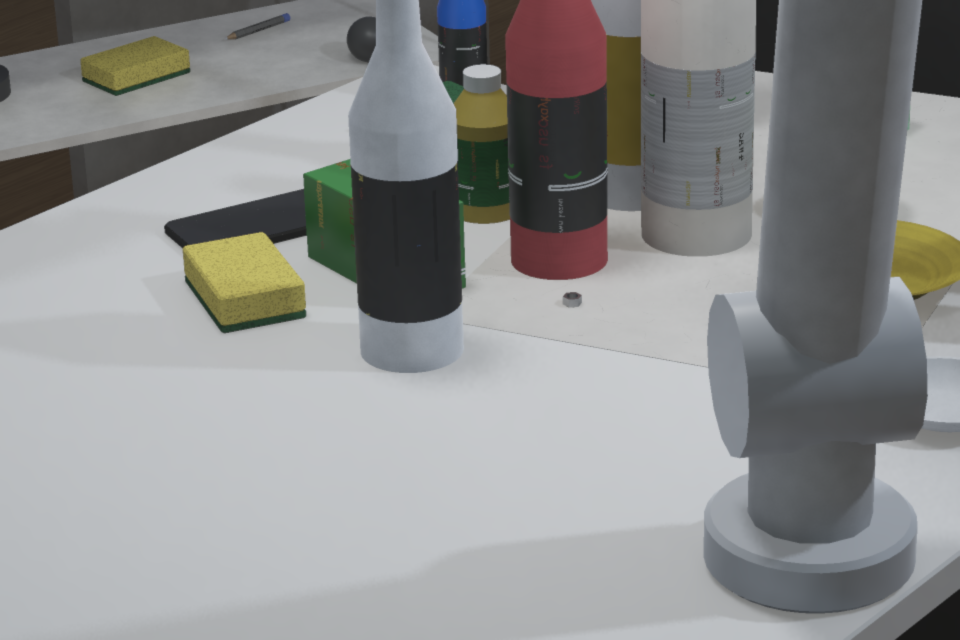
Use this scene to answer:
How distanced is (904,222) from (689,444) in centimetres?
36.8

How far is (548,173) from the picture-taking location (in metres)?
2.038

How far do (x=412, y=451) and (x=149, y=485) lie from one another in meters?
0.179

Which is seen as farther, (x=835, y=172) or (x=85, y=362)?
(x=85, y=362)

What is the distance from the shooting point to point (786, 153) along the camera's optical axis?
1.518 metres

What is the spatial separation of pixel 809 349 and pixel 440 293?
409mm

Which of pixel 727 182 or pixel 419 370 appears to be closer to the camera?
pixel 419 370

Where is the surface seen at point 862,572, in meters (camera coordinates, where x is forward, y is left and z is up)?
(1.627, -0.231, -0.152)

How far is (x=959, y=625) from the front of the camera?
2.779 meters

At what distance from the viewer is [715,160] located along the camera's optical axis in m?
2.074

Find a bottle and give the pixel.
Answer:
[483, 146]

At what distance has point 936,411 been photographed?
1.860 metres

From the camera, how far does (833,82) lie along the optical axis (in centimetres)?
147.4

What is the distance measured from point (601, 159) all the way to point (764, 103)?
1.269 feet

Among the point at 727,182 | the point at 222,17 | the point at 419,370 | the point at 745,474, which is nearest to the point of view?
the point at 745,474

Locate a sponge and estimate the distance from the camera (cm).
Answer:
(244, 282), 201.8 cm

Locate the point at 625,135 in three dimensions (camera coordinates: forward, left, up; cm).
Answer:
(216.2, -11.7, 14.8)

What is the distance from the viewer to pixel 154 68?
10.858ft

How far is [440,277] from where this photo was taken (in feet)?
6.293
